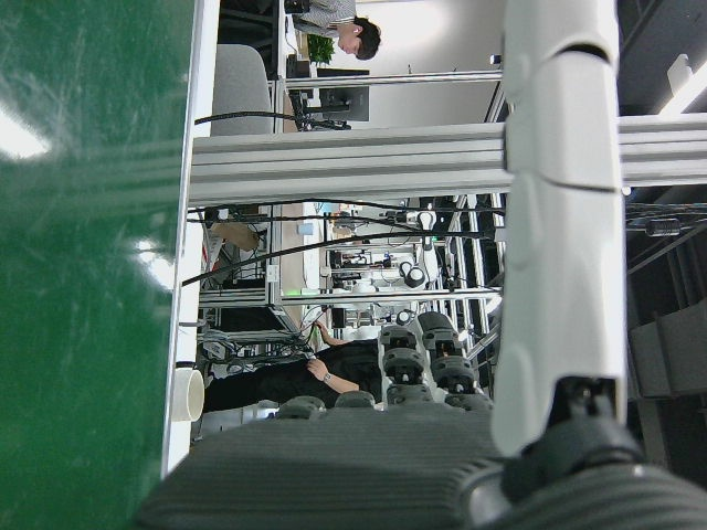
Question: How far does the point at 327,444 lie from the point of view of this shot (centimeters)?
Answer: Approx. 8.1 centimeters

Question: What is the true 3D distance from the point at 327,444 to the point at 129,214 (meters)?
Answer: Approx. 0.193 meters

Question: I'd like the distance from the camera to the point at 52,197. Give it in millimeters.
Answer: Approx. 178 millimeters

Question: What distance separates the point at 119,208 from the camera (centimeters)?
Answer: Approx. 22.9 centimeters

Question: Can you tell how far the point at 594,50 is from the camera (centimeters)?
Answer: Approx. 7.2 centimeters

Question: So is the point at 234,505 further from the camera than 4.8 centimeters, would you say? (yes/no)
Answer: Yes

